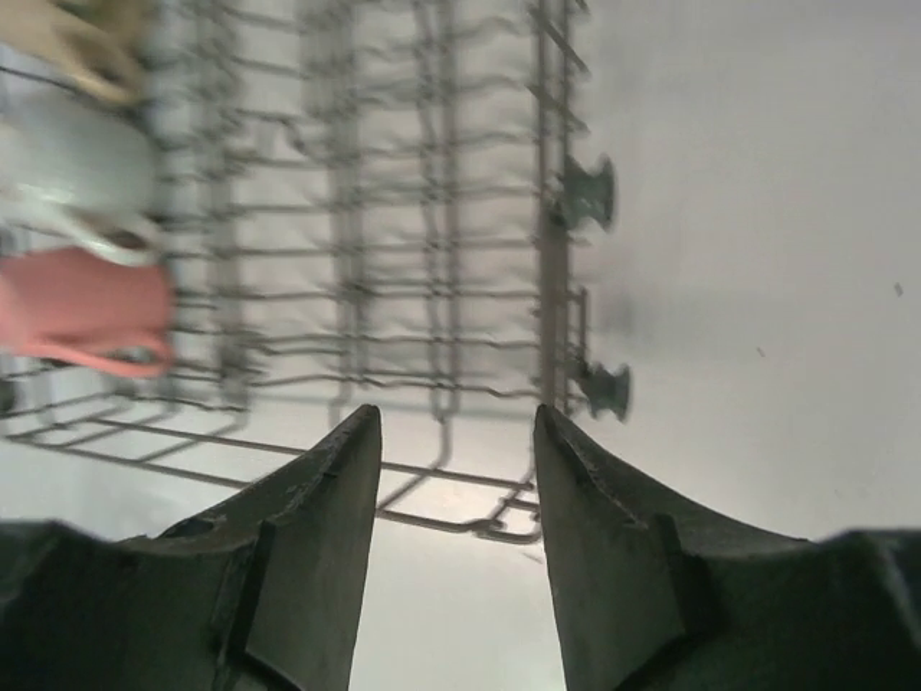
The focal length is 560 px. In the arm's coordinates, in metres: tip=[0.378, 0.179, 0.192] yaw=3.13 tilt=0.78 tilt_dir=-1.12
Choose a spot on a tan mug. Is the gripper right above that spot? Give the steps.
Tan mug: pixel (65, 36)
Spot straight below the gripper: (592, 309)
Gap right in the picture ~ -0.330 m
Gap up in the picture ~ 0.164 m
Picture right, in the arm's axes = (cos(yaw), sin(yaw)) = (cos(3.13), sin(3.13)) = (-1.000, 0.012)
Picture up, in the arm's axes = (-sin(yaw), cos(yaw)) = (-0.012, -1.000)
Move = gap right * picture right + gap up * picture up = -0.330 * (-1.000, 0.012) + 0.164 * (-0.012, -1.000) = (0.328, -0.168) m
Goal = tip + move = (0.378, 0.179) + (0.328, -0.168) = (0.706, 0.011) m
Distance to move = sqrt(0.328**2 + (-0.168)**2) = 0.369 m
Lined up (within 0.02 m)? 0.369 >= 0.02, so no
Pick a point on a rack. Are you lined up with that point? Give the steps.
Rack: pixel (432, 259)
Spot straight below the gripper: (592, 309)
Gap right in the picture ~ -0.101 m
Gap up in the picture ~ 0.026 m
Picture right, in the arm's axes = (cos(yaw), sin(yaw)) = (cos(3.13), sin(3.13)) = (-1.000, 0.012)
Picture up, in the arm's axes = (-sin(yaw), cos(yaw)) = (-0.012, -1.000)
Move = gap right * picture right + gap up * picture up = -0.101 * (-1.000, 0.012) + 0.026 * (-0.012, -1.000) = (0.101, -0.027) m
Goal = tip + move = (0.378, 0.179) + (0.101, -0.027) = (0.479, 0.152) m
Distance to move = sqrt(0.101**2 + (-0.027)**2) = 0.105 m
Lined up (within 0.02 m)? 0.105 >= 0.02, so no
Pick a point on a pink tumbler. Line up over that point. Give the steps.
Pink tumbler: pixel (79, 310)
Spot straight below the gripper: (592, 309)
Gap right in the picture ~ -0.363 m
Gap up in the picture ~ -0.014 m
Picture right, in the arm's axes = (cos(yaw), sin(yaw)) = (cos(3.13), sin(3.13)) = (-1.000, 0.012)
Picture up, in the arm's axes = (-sin(yaw), cos(yaw)) = (-0.012, -1.000)
Move = gap right * picture right + gap up * picture up = -0.363 * (-1.000, 0.012) + (-0.014) * (-0.012, -1.000) = (0.363, 0.010) m
Goal = tip + move = (0.378, 0.179) + (0.363, 0.010) = (0.741, 0.189) m
Distance to move = sqrt(0.363**2 + 0.010**2) = 0.363 m
Lined up to begin with (within 0.02 m)? 0.363 >= 0.02, so no
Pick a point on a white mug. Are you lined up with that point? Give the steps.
White mug: pixel (79, 173)
Spot straight below the gripper: (592, 309)
Gap right in the picture ~ -0.341 m
Gap up in the picture ~ 0.082 m
Picture right, in the arm's axes = (cos(yaw), sin(yaw)) = (cos(3.13), sin(3.13)) = (-1.000, 0.012)
Picture up, in the arm's axes = (-sin(yaw), cos(yaw)) = (-0.012, -1.000)
Move = gap right * picture right + gap up * picture up = -0.341 * (-1.000, 0.012) + 0.082 * (-0.012, -1.000) = (0.340, -0.086) m
Goal = tip + move = (0.378, 0.179) + (0.340, -0.086) = (0.718, 0.093) m
Distance to move = sqrt(0.340**2 + (-0.086)**2) = 0.351 m
Lined up (within 0.02 m)? 0.351 >= 0.02, so no
